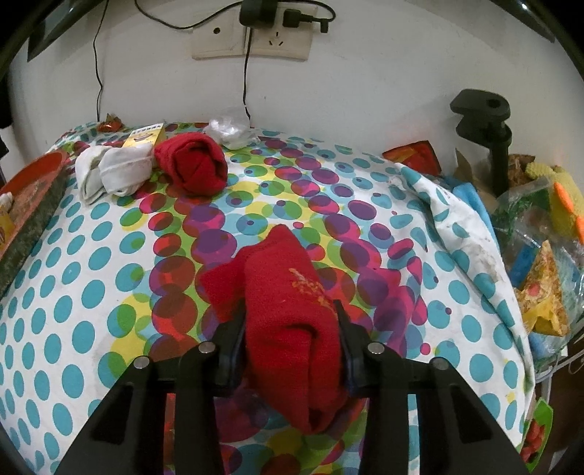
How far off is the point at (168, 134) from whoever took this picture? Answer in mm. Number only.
279
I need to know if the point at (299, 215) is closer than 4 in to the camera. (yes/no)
no
